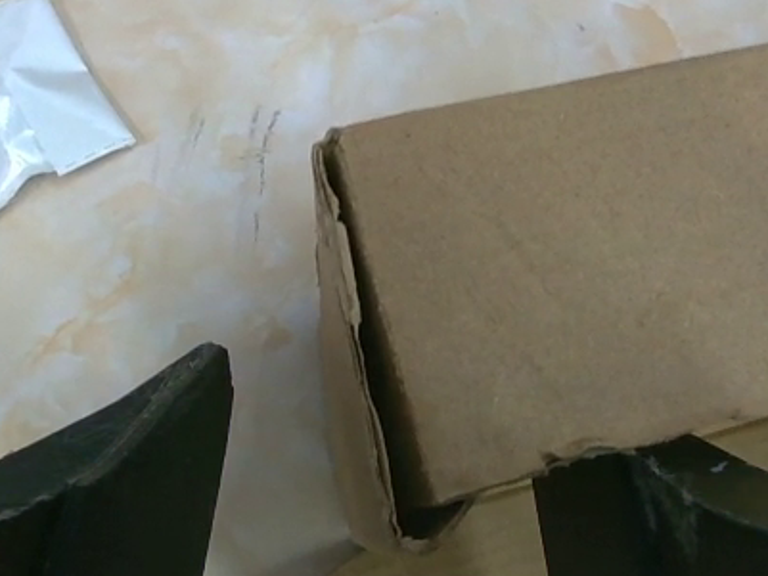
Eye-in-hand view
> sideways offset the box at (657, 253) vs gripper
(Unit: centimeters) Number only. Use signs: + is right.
+3.7
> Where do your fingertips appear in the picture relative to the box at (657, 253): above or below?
below
